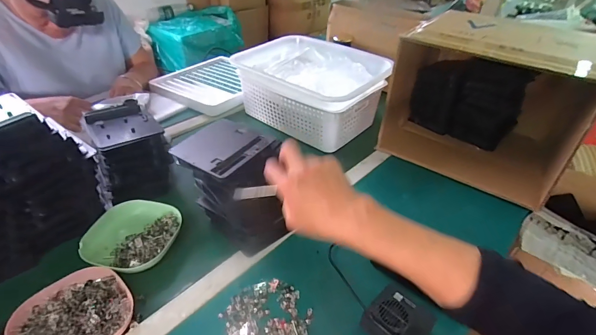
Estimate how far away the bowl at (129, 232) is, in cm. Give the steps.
Edges: (82, 237), (176, 237)
True span ≈ 16.4 cm
Span in the image = 176 − 82 = 94 px
Focal length ≈ 330 px
Distance = focal length × true span / span in the image = 330 × 16.4 / 94 = 57.6 cm
